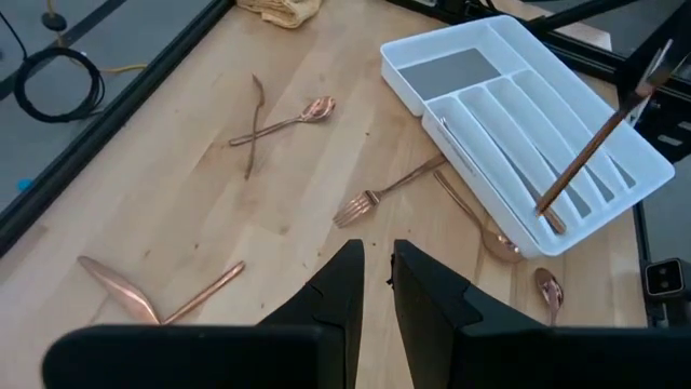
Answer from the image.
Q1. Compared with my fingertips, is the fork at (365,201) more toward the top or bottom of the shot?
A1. Top.

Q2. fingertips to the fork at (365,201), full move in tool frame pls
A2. 1.1cm to the right, 10.5cm down, 33.2cm forward.

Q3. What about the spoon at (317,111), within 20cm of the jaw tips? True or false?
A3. False.

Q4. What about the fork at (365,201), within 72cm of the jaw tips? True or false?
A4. True.

